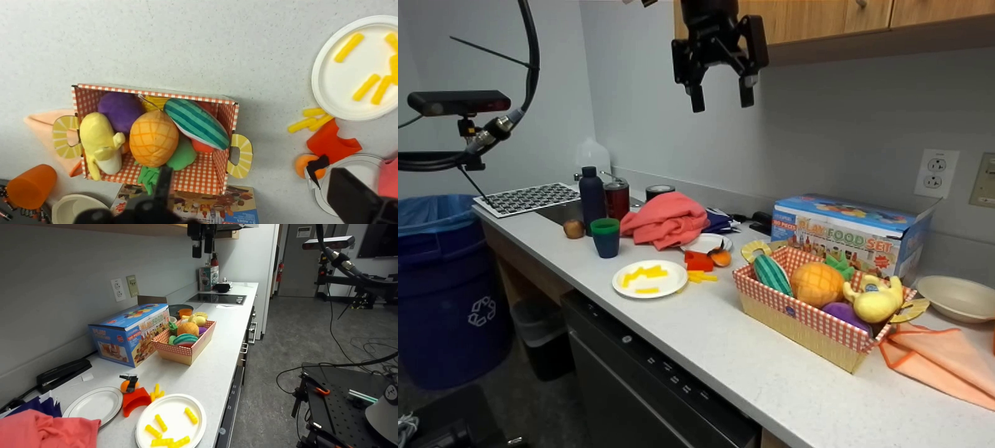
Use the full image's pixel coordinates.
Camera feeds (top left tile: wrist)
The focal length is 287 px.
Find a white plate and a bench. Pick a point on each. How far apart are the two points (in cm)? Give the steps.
White plate: at (368, 60), depth ≈ 48.7 cm
Bench: at (254, 51), depth ≈ 50.3 cm
Difference across the image ≈ 19.1 cm
Depth difference = 50.3 - 48.7 = 1.6 cm
Straight-line distance = √(difference across the image² + depth difference²) = √(19.1² + 1.6²) = 19.2 cm
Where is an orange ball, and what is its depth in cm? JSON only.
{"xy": [153, 138], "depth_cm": 44.9}
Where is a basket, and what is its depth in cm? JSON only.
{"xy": [200, 177], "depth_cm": 55.1}
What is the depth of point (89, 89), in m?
0.49
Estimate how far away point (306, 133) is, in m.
0.56
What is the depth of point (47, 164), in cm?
65.4
